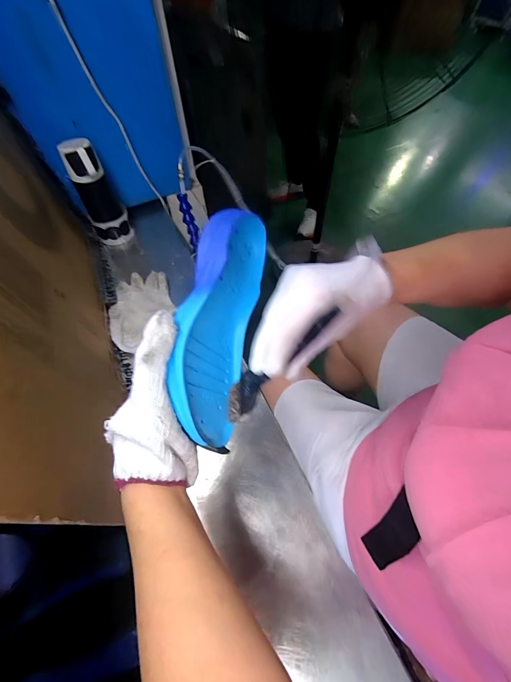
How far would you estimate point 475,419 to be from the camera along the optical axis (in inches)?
8.15

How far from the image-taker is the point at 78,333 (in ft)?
1.422

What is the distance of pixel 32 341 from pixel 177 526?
0.229 m

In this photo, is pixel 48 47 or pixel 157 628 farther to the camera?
pixel 48 47

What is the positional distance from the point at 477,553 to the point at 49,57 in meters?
0.832

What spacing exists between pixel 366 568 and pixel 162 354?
32.2 centimetres

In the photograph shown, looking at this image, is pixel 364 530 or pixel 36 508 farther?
pixel 364 530

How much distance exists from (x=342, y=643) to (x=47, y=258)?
61.8 centimetres

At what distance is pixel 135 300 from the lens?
1.938 ft

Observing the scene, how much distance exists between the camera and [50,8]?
46.2 cm

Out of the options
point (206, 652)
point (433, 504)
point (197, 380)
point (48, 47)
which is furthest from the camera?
point (48, 47)

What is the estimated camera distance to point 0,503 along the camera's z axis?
0.612 ft

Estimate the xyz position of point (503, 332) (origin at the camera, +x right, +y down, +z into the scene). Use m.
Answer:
(0.207, -0.007, 0.249)

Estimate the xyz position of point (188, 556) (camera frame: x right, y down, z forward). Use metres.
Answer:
(-0.044, 0.141, 0.197)

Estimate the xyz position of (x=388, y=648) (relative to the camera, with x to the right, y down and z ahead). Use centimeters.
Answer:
(14.6, 33.8, 33.0)

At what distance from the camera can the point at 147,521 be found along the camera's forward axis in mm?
206

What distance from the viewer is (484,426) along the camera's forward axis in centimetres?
19.9

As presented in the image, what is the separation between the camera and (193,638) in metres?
0.165

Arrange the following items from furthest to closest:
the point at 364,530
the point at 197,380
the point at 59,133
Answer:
the point at 59,133 > the point at 364,530 > the point at 197,380

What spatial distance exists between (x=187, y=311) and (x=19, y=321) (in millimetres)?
177

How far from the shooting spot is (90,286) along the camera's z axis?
57.9 centimetres

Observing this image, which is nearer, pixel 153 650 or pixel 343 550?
pixel 153 650

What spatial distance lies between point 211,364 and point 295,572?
0.289m
